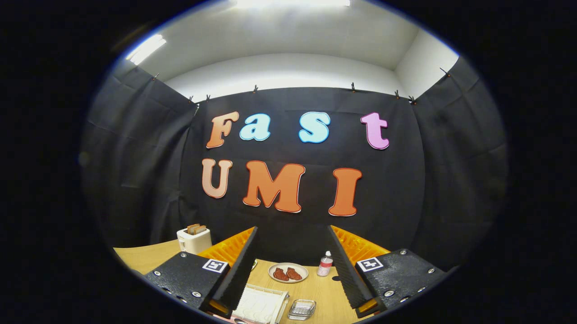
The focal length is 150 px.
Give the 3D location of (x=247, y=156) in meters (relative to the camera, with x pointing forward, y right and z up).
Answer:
(0.881, -0.280, 0.082)

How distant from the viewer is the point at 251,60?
3.750ft

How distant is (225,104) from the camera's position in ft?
3.344

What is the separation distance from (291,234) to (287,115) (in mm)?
811

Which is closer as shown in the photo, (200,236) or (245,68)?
(200,236)

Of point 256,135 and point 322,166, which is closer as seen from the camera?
point 322,166

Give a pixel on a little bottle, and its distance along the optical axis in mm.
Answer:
[325,265], 512 mm

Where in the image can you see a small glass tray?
[301,309]

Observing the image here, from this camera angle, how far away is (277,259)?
2.380 feet

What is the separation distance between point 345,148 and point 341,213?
0.402 m

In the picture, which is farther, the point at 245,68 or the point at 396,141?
the point at 245,68

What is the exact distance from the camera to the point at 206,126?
1.015 m

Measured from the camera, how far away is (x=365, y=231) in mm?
664

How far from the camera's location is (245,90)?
1.059m

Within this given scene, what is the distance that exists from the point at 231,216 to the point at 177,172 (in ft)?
2.095

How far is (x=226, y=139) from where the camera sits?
94.5cm

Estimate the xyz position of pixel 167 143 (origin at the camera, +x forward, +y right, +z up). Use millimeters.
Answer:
(841, -1001, 221)

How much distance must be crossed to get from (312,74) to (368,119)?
651 millimetres

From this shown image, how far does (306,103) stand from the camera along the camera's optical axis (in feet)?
2.858

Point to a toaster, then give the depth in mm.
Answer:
(193, 239), 519 mm
